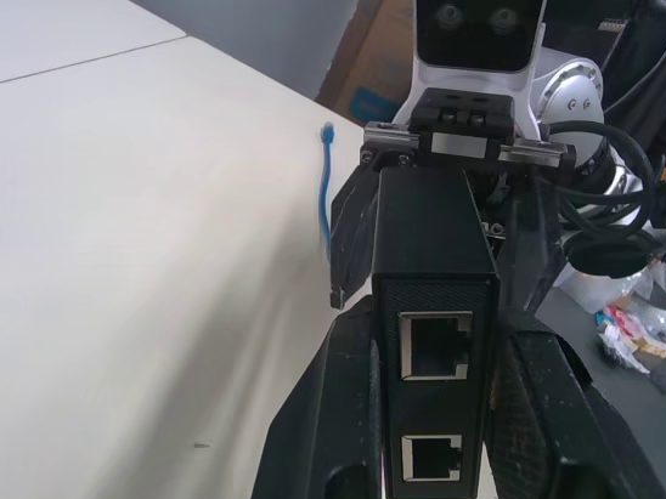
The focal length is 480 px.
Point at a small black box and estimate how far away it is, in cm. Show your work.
Pixel: (435, 283)
Edge pixels: (377, 333), (491, 333)
Size in the image = 491 - 377 = 114 px
Actual size ≈ 1.9 cm
Distance = focal length * actual size / size in the image = 480 * 1.9 / 114 = 8.0 cm
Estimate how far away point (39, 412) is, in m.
0.173
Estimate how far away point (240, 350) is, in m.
0.240
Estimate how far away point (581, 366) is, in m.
0.072
